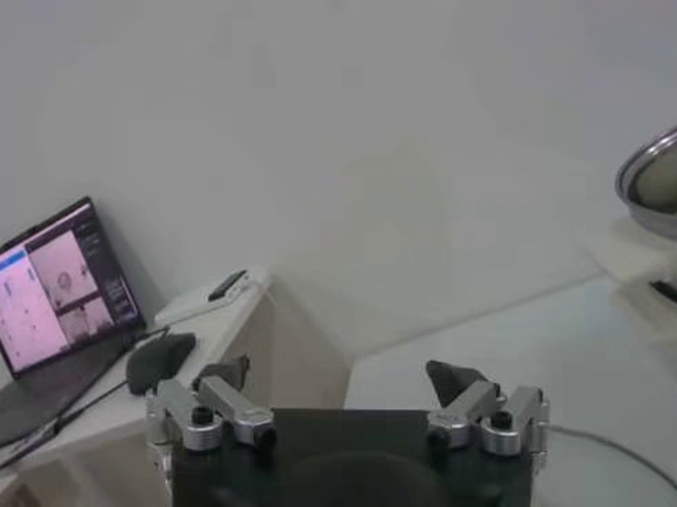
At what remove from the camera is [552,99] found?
0.601 m

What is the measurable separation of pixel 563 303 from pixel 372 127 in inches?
14.49

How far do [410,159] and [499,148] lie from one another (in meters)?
0.123

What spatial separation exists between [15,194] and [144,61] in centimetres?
36.6

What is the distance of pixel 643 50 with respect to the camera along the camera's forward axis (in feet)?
1.851

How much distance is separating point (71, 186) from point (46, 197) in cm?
6.1

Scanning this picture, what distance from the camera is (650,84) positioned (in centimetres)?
57.7

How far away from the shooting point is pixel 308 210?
2.340 ft

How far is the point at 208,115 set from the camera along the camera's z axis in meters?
0.688

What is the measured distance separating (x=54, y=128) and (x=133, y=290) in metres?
0.305

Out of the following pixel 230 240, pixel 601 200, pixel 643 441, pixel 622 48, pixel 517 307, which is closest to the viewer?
pixel 643 441

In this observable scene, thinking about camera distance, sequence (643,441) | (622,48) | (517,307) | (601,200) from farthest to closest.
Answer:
1. (517,307)
2. (601,200)
3. (622,48)
4. (643,441)

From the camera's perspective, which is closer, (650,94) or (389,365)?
(650,94)

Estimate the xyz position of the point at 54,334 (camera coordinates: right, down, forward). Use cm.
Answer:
(-54.3, 15.4, 84.0)

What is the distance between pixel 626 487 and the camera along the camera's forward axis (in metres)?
0.390

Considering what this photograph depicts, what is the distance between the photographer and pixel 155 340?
56.4 cm

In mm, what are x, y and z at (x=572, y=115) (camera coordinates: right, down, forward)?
(308, -182, 604)

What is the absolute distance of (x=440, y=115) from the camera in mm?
632

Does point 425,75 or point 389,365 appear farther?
point 389,365

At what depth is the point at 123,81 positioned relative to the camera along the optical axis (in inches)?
27.33

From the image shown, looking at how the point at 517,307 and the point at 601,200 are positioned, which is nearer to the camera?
the point at 601,200

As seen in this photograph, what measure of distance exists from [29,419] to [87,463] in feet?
1.428

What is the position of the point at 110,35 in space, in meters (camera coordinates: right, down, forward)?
(-0.346, -0.332, 0.673)
